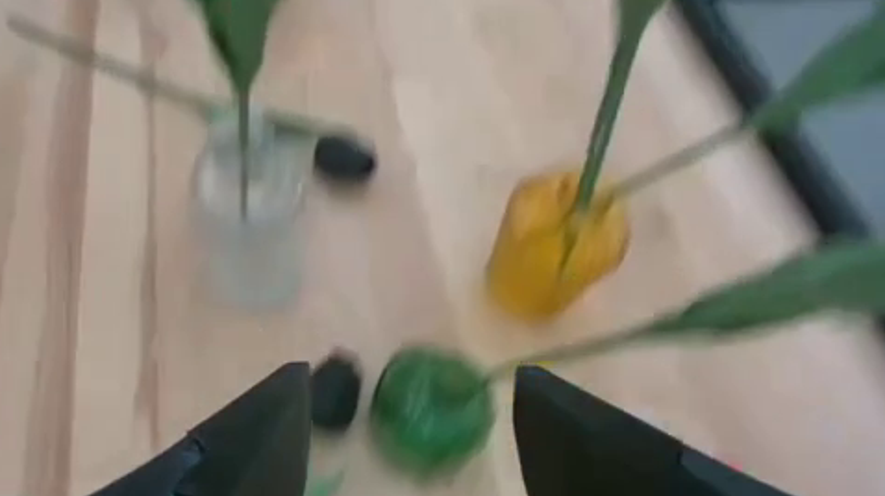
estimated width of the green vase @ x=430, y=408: 6.1 centimeters
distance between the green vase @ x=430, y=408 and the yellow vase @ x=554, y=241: 11.6 centimeters
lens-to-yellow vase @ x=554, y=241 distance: 32.7 centimeters
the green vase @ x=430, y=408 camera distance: 29.3 centimeters
